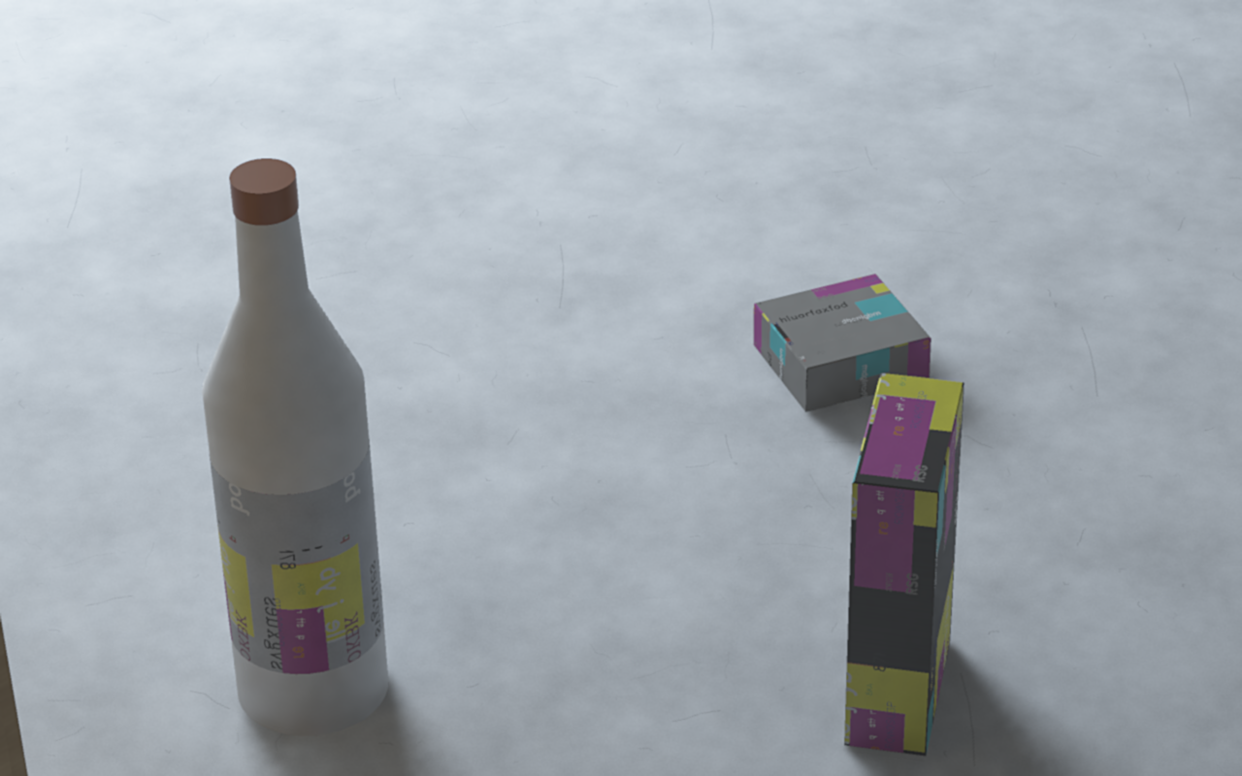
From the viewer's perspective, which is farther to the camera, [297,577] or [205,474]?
[205,474]

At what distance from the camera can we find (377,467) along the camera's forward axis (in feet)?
5.724

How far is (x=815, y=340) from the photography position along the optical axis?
1.782m

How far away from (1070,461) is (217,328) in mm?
502

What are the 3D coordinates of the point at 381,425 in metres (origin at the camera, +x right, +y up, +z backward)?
(-0.134, -0.021, -1.776)

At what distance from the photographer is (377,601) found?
5.099ft

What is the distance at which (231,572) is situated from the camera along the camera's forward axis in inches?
60.06

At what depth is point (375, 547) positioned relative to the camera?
153.8 centimetres

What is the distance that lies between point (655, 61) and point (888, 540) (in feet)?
2.292

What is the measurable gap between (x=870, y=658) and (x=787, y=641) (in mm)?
107

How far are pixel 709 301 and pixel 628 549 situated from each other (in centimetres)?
23.8

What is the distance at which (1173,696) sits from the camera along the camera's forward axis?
157.8 cm

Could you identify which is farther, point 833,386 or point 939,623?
point 833,386

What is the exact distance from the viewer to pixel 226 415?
1.465 meters

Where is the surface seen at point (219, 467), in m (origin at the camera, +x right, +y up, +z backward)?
(-0.188, -0.037, -1.488)

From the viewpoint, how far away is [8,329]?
1.860 metres

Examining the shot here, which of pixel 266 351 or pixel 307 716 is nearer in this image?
pixel 266 351
